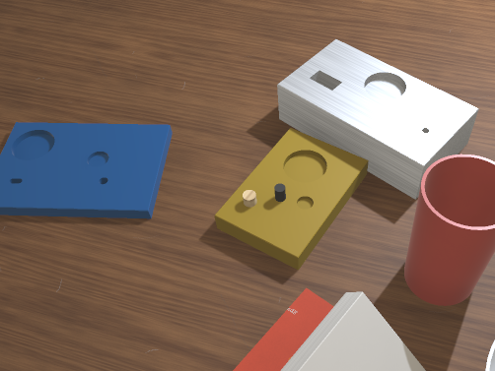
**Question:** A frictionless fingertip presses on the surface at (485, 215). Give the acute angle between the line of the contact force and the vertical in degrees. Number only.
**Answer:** 88

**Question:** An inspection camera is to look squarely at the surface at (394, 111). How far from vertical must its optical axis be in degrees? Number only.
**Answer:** 0

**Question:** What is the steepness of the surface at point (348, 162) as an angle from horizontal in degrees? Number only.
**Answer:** 0

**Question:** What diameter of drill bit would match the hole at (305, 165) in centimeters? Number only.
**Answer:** 4

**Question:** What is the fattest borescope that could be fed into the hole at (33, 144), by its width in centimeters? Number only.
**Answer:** 4

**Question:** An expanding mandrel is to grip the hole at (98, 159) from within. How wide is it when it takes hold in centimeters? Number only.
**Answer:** 2

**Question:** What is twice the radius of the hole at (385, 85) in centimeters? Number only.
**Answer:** 3

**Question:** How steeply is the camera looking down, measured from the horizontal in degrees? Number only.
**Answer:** 49

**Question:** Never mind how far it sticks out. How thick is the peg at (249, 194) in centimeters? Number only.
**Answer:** 1

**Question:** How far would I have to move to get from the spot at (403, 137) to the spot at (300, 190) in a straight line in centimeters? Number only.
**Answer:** 9

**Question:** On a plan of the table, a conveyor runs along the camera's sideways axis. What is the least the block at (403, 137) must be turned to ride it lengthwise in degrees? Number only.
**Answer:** 44

